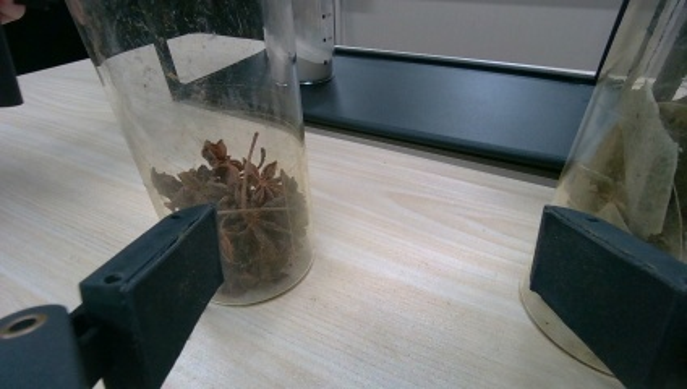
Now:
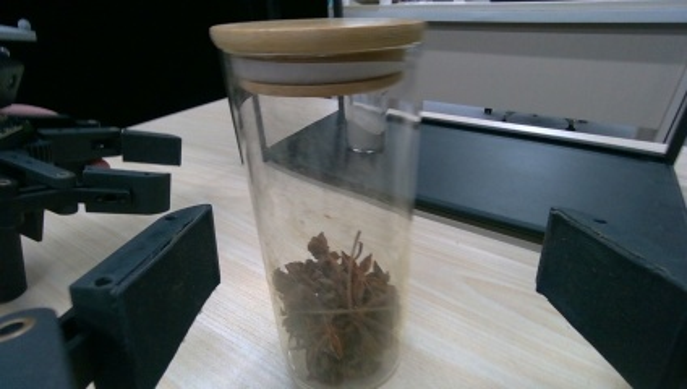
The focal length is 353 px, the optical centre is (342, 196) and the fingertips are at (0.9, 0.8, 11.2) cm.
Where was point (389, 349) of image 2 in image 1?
[293, 255]
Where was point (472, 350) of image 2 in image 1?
[385, 256]
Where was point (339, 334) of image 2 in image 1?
[231, 237]
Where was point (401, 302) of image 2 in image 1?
[305, 206]
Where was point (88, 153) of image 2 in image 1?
out of view
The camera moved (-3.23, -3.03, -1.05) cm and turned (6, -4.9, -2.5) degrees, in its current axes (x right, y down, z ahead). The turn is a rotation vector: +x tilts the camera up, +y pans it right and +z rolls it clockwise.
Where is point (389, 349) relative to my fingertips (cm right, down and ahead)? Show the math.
Same point in image 1: (293, 255)
Lens distortion: small
Corrected for the turn = (293, 255) rotated by (-6, 4.9, 2.5) degrees = (319, 292)
Parallax in x = 319 − 389 = -70 px
Pixels from centre = 319 − 342 = -23 px
Depth = (focal length × move right − pixels from centre × move ahead) / parallax = (353 × (-3.23) − (-23) × (-1.05)) / (-70) = (-1140.19 − 24.15) / (-70) = -1164.34 / (-70) = 16.6 cm
Right of the camera = (x − centre x) × depth / focal length = (389 − 342) × 16.6 / 353 = 2.2 cm
Down from the camera = (y − centre y) × depth / focal length = (349 − 196) × 16.6 / 353 = 7.2 cm
Offset = (right, down, depth) − fingertips = (2.2, 7.2, 16.6) − (0.9, 0.8, 11.2) = (1.3, 6.4, 5.4) cm
Would the fingertips close on that exact spot? no
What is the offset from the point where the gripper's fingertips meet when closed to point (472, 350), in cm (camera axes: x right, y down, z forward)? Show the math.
Same point in image 1: (385, 256)
Lens distortion: small
Corrected for the turn = (385, 256) rotated by (-6, 4.9, 2.5) degrees = (414, 299)
Parallax in x = 414 − 472 = -58 px
Pixels from centre = 414 − 342 = 72 px
Depth = (focal length × move right − pixels from centre × move ahead) / parallax = (353 × (-3.23) − 72 × (-1.05)) / (-58) = (-1140.19 − (-75.6)) / (-58) = -1064.59 / (-58) = 18.4 cm
Right of the camera = (x − centre x) × depth / focal length = (472 − 342) × 18.4 / 353 = 6.8 cm
Down from the camera = (y − centre y) × depth / focal length = (350 − 196) × 18.4 / 353 = 8.0 cm
Offset = (right, down, depth) − fingertips = (6.8, 8.0, 18.4) − (0.9, 0.8, 11.2) = (5.9, 7.2, 7.2) cm
Would the fingertips close on that exact spot? no
